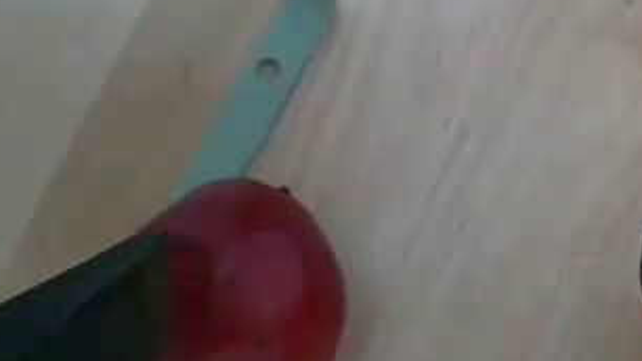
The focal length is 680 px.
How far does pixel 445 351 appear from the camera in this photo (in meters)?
0.145

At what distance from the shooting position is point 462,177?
0.153 metres

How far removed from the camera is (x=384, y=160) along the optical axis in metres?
0.159

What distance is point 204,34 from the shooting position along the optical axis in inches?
7.03

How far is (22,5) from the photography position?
195mm

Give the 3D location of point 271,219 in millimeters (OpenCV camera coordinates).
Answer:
(-9, 7, 130)

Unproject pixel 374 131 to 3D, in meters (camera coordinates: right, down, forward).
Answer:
(0.013, -0.012, 0.161)

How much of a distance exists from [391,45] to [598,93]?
50 mm

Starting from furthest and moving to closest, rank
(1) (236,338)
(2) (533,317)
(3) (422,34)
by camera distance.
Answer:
(3) (422,34)
(2) (533,317)
(1) (236,338)

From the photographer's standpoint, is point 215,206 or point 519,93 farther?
point 519,93

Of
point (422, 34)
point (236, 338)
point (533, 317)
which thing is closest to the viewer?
point (236, 338)

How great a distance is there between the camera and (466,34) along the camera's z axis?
0.531 feet

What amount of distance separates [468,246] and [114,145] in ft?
0.304

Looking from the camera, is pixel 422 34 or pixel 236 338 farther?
pixel 422 34

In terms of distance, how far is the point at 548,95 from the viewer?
15.3 cm

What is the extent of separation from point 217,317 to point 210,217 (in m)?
0.019

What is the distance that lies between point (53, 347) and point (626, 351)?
0.111 meters

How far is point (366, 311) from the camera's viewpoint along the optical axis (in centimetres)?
15.1

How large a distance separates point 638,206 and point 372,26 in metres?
0.075

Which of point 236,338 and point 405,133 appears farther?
point 405,133

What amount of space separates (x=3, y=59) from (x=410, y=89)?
0.379ft

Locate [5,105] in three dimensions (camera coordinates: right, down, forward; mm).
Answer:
(-86, -21, 187)

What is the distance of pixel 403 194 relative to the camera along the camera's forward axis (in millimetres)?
156
